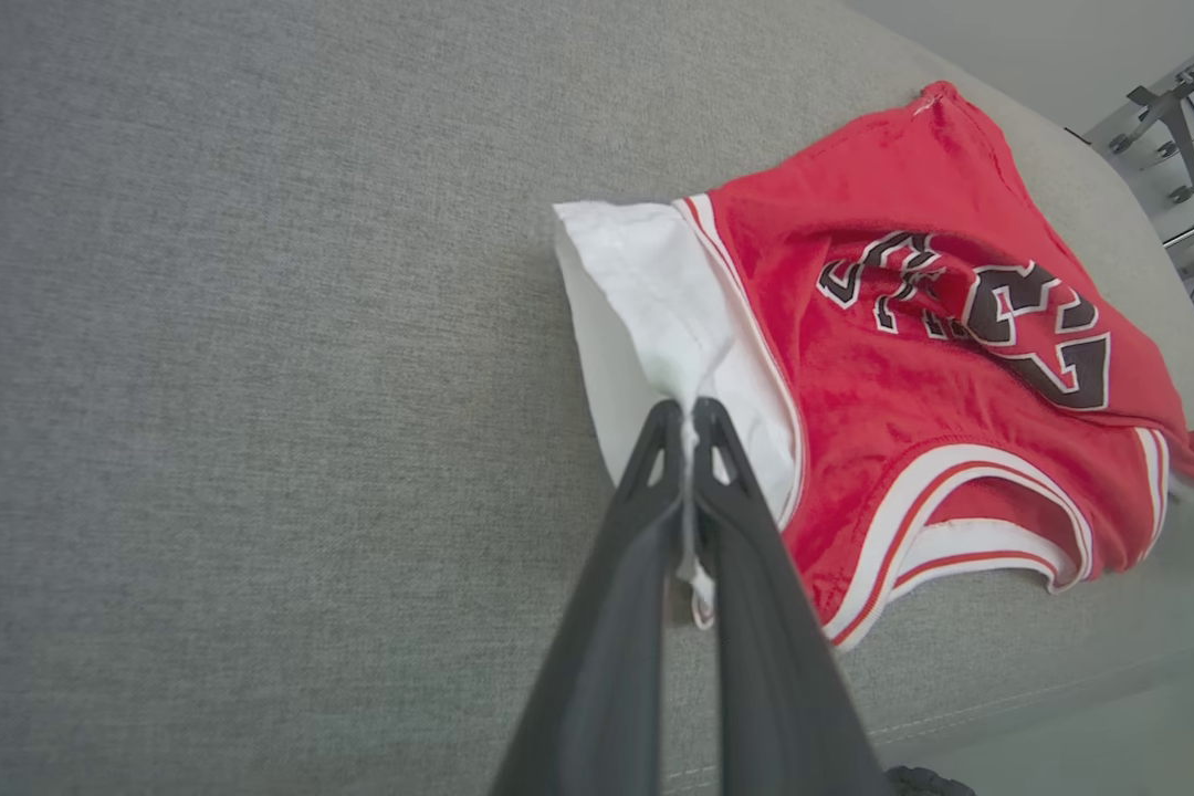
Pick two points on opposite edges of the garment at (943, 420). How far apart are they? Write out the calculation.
Actual size ≈ 25.0 cm
Edges: (762, 172), (1065, 588)
Apparent size = √((1065 − 762)² + (588 − 172)²) = 515 px
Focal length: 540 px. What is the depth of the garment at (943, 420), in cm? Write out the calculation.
Depth = focal length × actual size / apparent size = 540 × 25.0 / 515 = 26.2 cm
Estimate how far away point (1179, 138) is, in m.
1.94
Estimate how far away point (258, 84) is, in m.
0.17
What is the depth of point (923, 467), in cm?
22.6
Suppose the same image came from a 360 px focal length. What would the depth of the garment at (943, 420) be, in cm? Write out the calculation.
Depth = focal length × actual size / apparent size = 360 × 25.0 / 515 = 17.5 cm
